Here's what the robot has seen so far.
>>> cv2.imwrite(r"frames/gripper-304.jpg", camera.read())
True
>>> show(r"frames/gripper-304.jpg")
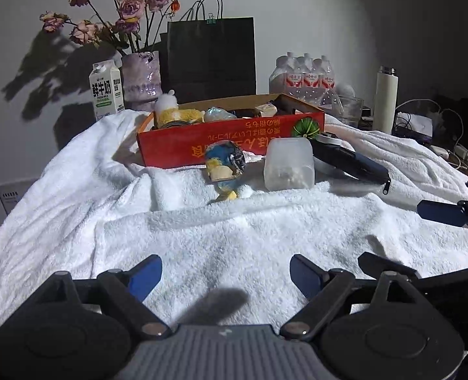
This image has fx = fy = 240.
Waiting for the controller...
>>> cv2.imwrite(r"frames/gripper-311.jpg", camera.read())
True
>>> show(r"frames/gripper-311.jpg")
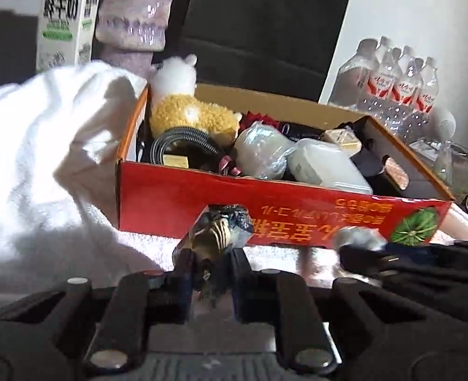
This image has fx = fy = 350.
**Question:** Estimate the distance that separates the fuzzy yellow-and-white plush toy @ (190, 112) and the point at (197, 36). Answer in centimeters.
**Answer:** 21.1 centimeters.

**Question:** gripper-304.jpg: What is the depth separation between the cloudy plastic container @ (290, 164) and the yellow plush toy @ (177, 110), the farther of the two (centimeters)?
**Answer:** 21.5 centimeters.

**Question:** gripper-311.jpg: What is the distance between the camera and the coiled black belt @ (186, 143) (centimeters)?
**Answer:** 36.9 centimeters.

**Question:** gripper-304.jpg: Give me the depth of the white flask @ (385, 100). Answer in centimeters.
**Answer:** 55.8 centimeters.

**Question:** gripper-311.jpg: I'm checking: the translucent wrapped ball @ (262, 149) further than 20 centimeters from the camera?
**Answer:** Yes.

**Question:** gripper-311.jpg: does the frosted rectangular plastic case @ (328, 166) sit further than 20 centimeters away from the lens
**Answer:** Yes.

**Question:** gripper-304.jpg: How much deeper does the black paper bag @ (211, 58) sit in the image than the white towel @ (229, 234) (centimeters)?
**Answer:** 38.0 centimeters.

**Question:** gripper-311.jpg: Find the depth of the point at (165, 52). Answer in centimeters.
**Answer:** 54.6 centimeters.

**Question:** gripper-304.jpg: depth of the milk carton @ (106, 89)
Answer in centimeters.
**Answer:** 56.4 centimeters.

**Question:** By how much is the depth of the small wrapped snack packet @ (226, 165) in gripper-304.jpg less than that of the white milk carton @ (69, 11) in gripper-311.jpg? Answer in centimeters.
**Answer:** 8.3 centimeters.

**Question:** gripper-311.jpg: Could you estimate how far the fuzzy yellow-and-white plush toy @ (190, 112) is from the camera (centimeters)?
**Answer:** 37.8 centimeters.

